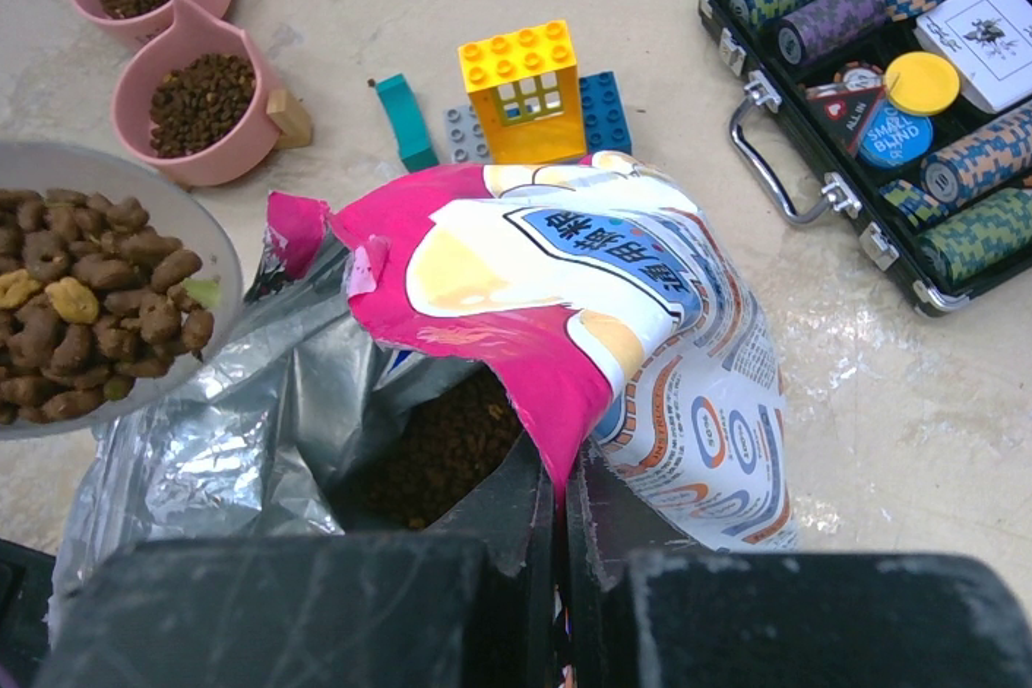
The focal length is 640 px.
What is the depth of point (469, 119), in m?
0.457
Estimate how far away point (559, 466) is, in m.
0.108
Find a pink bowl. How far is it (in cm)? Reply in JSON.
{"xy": [199, 34], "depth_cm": 50.3}
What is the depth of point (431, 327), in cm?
14.2
